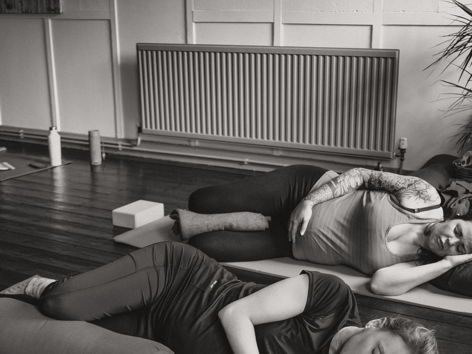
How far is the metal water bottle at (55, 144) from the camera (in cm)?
496.9
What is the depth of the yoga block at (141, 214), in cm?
377.8
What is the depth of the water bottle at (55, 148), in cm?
496.9
